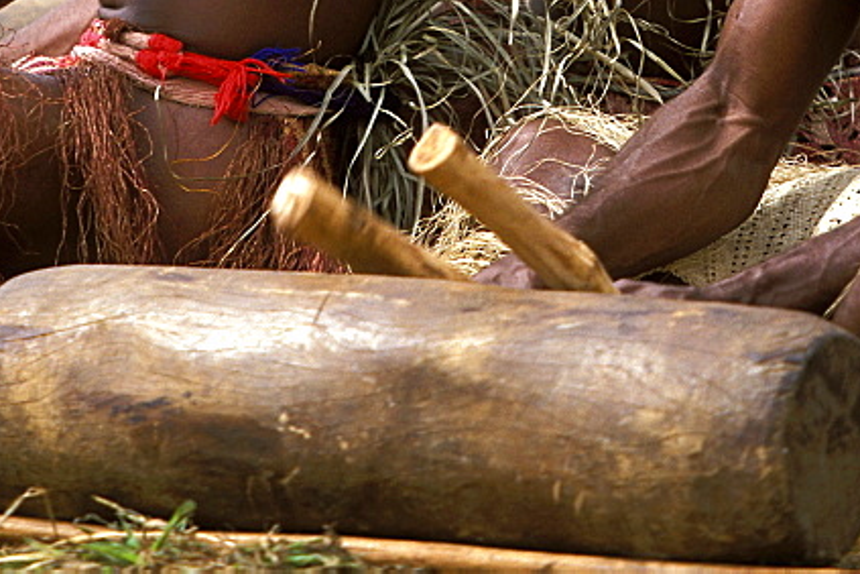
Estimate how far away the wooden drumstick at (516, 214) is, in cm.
527.7
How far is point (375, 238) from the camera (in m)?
5.312
